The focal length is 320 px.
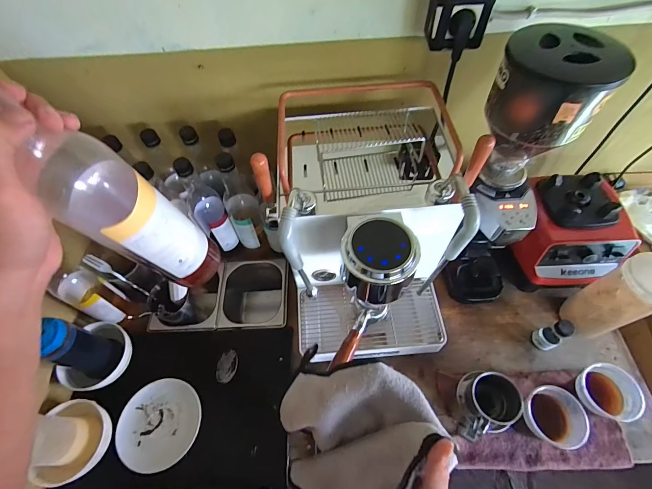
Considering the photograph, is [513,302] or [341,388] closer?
[341,388]

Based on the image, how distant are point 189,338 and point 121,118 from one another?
0.47m

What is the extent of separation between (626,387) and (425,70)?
63.5 centimetres

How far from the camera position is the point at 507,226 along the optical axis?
550 mm

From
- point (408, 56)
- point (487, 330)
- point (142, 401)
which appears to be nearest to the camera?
point (408, 56)

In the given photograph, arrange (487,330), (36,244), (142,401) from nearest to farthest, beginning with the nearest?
1. (36,244)
2. (142,401)
3. (487,330)

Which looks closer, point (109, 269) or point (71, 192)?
point (71, 192)

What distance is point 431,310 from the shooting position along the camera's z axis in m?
0.65

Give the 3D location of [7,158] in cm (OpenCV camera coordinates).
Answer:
(-17.7, -4.8, 17.9)

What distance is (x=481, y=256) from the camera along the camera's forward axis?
27.80 inches

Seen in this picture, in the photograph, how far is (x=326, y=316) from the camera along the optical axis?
2.227ft

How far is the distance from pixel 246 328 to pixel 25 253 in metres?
0.56

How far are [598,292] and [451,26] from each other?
0.53 metres

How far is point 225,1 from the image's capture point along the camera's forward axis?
0.49 metres

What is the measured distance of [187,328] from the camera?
27.89 inches

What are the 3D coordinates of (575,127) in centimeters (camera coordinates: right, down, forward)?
(34.6, -16.2, 44.7)

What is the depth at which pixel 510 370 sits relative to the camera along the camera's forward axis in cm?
64.8

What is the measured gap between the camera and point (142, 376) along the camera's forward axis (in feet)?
2.11

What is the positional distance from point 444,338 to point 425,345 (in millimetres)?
40

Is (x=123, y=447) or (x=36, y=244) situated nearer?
(x=36, y=244)

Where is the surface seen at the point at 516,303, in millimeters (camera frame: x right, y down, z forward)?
(421, 130, 712)

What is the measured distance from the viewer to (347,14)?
0.51m
